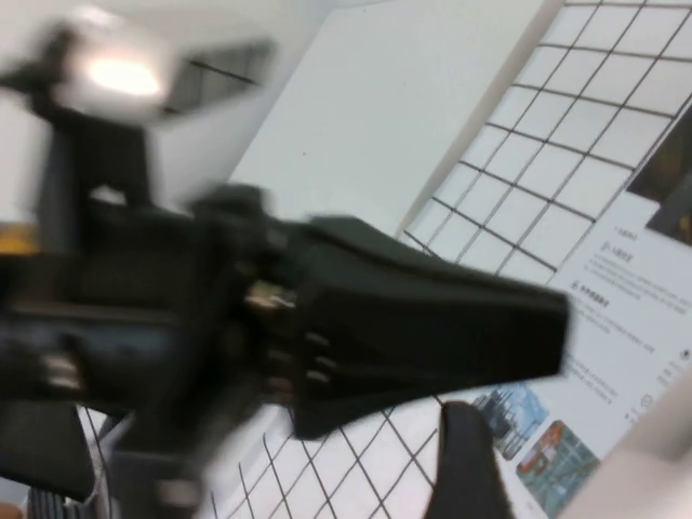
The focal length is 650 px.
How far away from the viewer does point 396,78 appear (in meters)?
0.812

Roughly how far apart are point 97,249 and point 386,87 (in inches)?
27.21

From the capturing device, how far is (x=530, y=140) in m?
0.521

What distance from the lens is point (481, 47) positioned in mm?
666

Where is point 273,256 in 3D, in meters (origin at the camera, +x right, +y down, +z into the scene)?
(-0.019, -0.004, 0.170)

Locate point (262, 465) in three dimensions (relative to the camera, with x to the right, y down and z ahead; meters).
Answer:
(-0.079, 0.185, 0.634)

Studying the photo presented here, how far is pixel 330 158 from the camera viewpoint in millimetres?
882

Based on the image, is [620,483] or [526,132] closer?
[620,483]

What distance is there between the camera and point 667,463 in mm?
297

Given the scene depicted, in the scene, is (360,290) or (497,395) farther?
(497,395)

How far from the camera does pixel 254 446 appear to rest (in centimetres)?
66.2

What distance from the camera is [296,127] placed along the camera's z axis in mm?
1047

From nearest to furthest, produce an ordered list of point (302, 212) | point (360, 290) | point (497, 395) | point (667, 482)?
point (360, 290)
point (667, 482)
point (497, 395)
point (302, 212)

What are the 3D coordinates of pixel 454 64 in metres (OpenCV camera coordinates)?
(0.117, -0.222, 0.700)

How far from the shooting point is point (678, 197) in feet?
1.205

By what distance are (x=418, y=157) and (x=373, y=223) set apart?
0.084 meters

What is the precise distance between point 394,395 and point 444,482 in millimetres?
82

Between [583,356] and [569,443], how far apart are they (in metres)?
0.050

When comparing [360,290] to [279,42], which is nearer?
[360,290]

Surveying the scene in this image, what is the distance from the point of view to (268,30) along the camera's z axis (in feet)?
3.791

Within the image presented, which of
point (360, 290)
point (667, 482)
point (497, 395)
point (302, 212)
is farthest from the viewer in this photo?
point (302, 212)

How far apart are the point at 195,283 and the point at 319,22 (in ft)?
3.579

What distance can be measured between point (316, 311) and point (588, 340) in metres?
0.256
